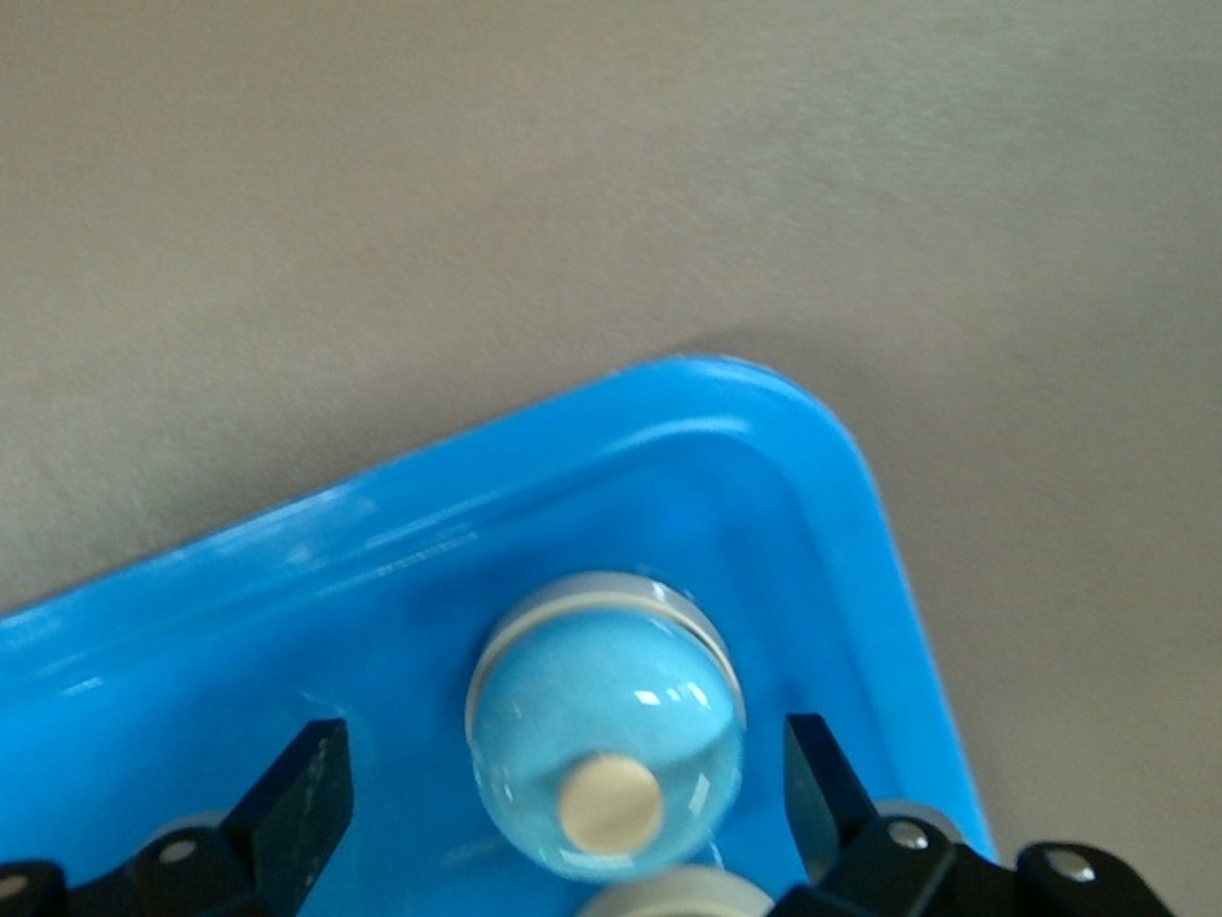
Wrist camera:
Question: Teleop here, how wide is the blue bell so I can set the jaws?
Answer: Around 5.7 centimetres, I'd say.

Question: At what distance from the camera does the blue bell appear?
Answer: 14.2 centimetres, roughly.

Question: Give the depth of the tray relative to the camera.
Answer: Its depth is about 14.4 centimetres.

